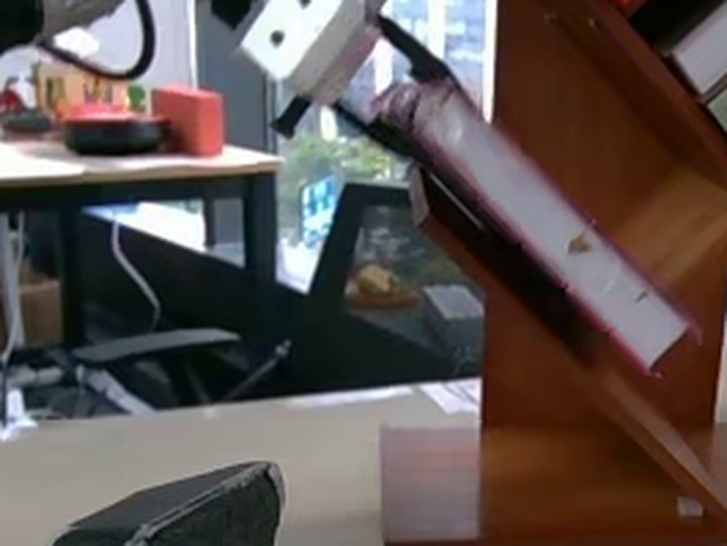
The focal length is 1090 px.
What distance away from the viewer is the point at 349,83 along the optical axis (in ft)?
1.61

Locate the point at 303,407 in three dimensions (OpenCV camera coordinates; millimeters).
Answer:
(-40, 93, 757)

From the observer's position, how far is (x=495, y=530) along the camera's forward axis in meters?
0.54

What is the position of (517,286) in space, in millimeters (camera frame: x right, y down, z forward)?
(77, 7, 542)

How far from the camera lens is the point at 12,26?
1.606 ft

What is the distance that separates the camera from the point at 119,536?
78 mm

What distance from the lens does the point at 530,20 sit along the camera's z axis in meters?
0.63

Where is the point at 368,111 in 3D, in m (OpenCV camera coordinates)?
(0.004, -0.073, 0.507)

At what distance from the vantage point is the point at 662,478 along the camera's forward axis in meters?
0.59

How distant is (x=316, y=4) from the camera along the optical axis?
18.67 inches

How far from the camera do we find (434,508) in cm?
56.5

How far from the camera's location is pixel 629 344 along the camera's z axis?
0.52 m
